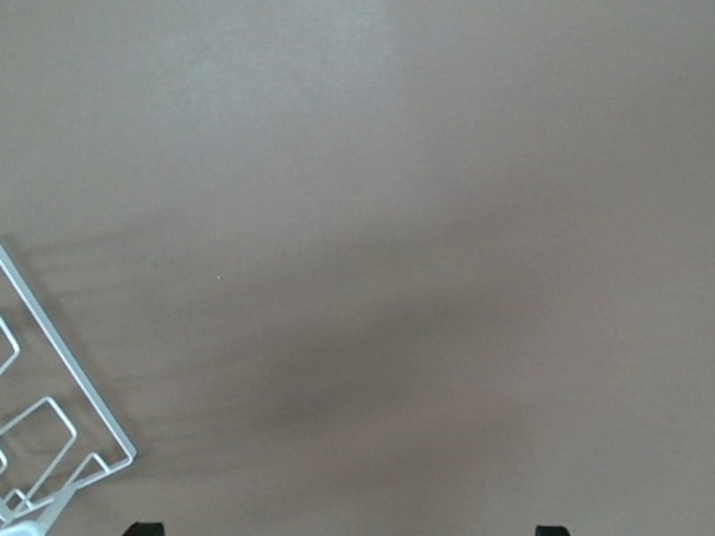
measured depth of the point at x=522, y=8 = 0.497 metres.
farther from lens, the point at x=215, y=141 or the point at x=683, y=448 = The point at x=683, y=448.
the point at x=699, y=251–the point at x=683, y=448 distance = 0.203 metres.
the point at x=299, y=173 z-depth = 0.521 metres.
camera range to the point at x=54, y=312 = 0.539 metres.
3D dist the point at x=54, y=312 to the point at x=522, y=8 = 0.458 metres.
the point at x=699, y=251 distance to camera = 0.552 metres.
